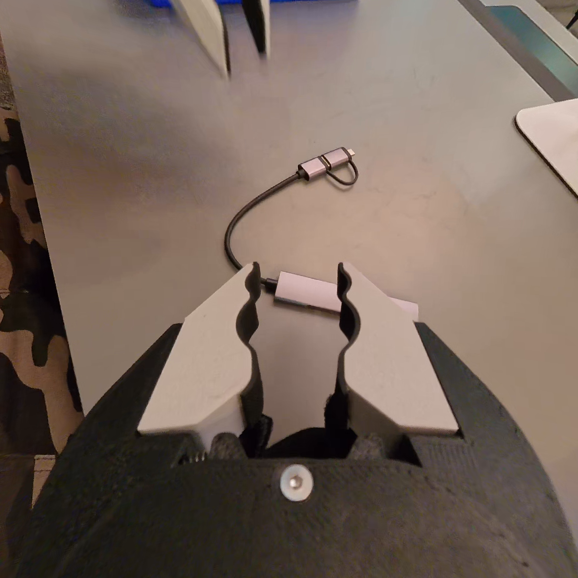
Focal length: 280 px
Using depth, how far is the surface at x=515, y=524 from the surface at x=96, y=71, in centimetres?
37.1 cm
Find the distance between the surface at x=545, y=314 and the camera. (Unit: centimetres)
22.2 cm
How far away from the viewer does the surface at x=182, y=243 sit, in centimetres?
20.2 cm
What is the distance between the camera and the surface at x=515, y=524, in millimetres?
45 mm
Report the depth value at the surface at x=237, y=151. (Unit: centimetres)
24.1 cm
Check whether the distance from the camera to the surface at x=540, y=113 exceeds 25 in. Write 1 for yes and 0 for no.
0
